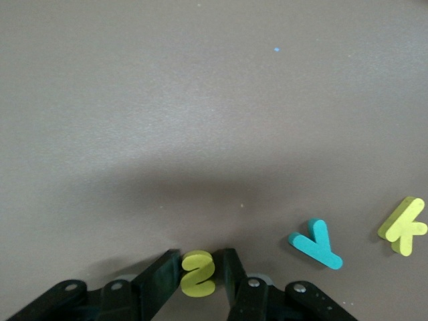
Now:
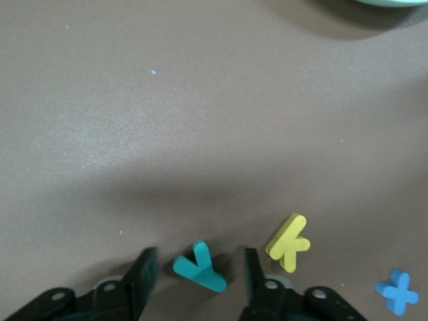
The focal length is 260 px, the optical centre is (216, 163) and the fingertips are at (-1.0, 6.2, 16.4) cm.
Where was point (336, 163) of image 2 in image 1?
out of view
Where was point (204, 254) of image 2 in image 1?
[322, 231]
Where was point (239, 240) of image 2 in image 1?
[354, 219]
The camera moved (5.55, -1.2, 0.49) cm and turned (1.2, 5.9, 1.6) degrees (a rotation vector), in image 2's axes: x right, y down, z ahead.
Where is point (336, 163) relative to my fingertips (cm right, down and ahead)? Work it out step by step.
Match in image 1: out of view, so can't triangulate
Depth by eye: about 17.9 cm
Right of the camera = (x - centre x) * depth / focal length = (336 - 216) * 17.9 / 260 = 8.3 cm
Down from the camera = (y - centre y) * depth / focal length = (163 - 163) * 17.9 / 260 = 0.0 cm
Offset = (right, down, depth) - fingertips = (8.3, 0.0, 17.9) - (-1.0, 6.2, 16.4) = (9.3, -6.2, 1.5) cm
Between the fingers? no
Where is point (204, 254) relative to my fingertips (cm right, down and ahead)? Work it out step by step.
Match in image 1: (322, 231)
Lens distortion: small
Corrected for the turn = (322, 231) rotated by (-1.2, -5.9, -1.6) degrees = (294, 232)
Disparity in x = 294 - 204 = 90 px
Pixels from centre = 294 - 216 = 78 px
Depth = (focal length * move right - pixels from centre * move ahead) / disparity = (260 * 5.55 - 78 * 0.49) / 90 = (1443 - 38.22) / 90 = 1404.78 / 90 = 15.6 cm
Right of the camera = (x - centre x) * depth / focal length = (204 - 216) * 15.6 / 260 = -0.7 cm
Down from the camera = (y - centre y) * depth / focal length = (254 - 163) * 15.6 / 260 = 5.5 cm
Offset = (right, down, depth) - fingertips = (-0.7, 5.5, 15.6) - (-1.0, 6.2, 16.4) = (0.3, -0.7, -0.8) cm
Between the fingers? yes
